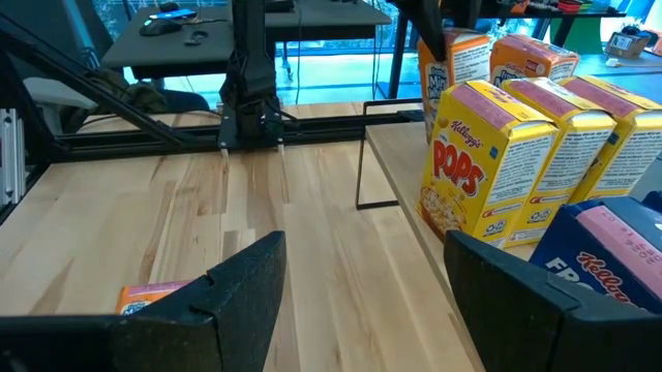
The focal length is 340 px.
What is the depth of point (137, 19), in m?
1.14
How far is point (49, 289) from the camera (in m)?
0.41
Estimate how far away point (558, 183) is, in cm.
24.4
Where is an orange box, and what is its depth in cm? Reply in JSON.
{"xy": [465, 66], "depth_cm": 31.1}
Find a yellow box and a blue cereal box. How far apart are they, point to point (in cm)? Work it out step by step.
Yellow box: at (492, 134), depth ≈ 21.0 cm
Blue cereal box: at (598, 248), depth ≈ 13.4 cm
Gap across the image ≈ 5.8 cm
Depth gap = 21.0 - 13.4 = 7.6 cm
Distance = sqrt(gap across the image^2 + depth gap^2) = sqrt(5.8^2 + 7.6^2) = 9.6 cm
